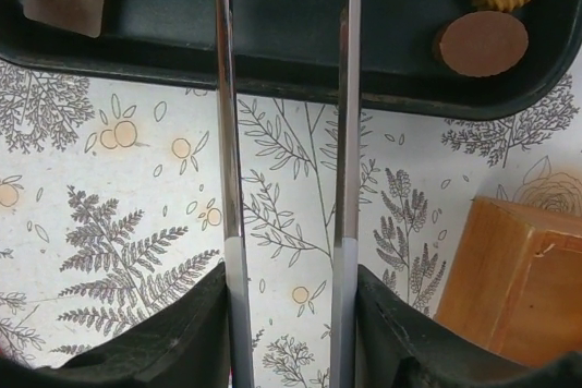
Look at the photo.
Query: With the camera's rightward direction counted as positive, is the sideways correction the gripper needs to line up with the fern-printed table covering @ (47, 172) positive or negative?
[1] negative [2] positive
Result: [1] negative
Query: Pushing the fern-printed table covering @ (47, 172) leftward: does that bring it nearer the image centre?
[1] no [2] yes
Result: [1] no
